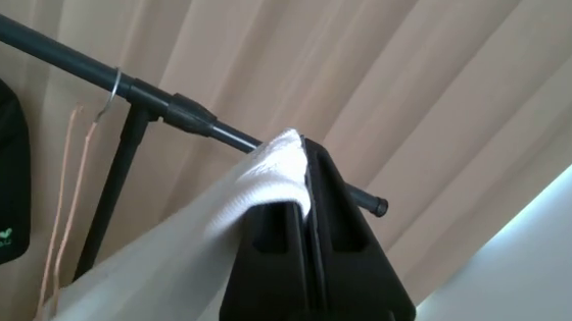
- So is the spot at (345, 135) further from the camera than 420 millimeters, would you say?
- Yes
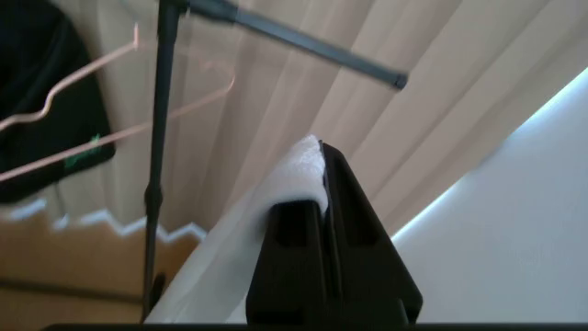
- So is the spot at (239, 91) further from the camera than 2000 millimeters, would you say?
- No
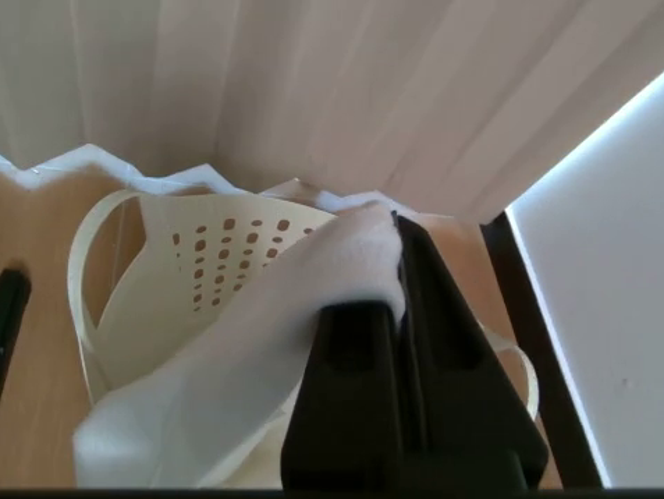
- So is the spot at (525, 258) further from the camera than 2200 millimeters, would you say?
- No
